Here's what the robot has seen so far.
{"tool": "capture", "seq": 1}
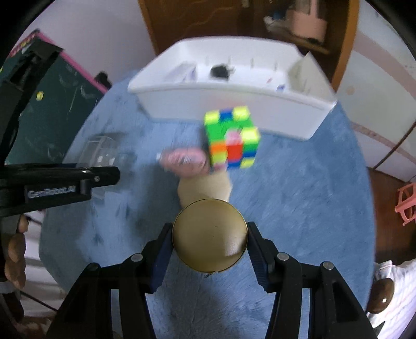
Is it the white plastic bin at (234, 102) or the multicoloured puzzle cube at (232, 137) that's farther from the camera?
white plastic bin
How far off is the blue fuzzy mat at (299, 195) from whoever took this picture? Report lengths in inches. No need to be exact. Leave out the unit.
7
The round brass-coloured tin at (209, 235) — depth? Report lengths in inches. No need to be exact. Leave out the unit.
4
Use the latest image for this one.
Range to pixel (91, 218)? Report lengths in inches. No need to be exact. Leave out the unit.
8
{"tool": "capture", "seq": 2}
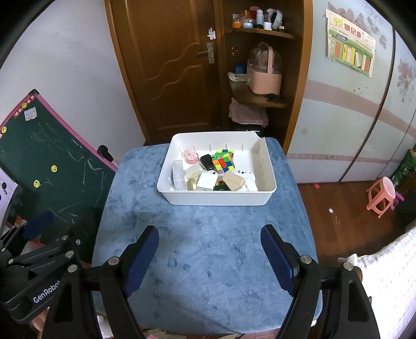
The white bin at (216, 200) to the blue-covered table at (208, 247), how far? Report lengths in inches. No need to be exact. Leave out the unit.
5
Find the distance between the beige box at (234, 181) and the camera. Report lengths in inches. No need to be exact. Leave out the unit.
17
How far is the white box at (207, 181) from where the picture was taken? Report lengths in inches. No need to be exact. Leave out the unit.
18
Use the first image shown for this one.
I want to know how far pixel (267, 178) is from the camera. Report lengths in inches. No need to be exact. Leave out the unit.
8
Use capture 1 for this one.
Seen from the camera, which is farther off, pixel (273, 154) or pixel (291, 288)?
pixel (273, 154)
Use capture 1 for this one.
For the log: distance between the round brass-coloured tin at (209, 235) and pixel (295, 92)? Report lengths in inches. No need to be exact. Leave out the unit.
13
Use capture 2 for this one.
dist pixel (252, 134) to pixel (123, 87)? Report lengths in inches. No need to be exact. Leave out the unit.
50
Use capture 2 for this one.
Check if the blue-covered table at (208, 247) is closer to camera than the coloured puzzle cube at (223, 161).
yep
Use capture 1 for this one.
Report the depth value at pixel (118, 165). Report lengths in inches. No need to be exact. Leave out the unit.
9
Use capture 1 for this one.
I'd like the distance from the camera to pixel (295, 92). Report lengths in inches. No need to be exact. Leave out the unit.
10
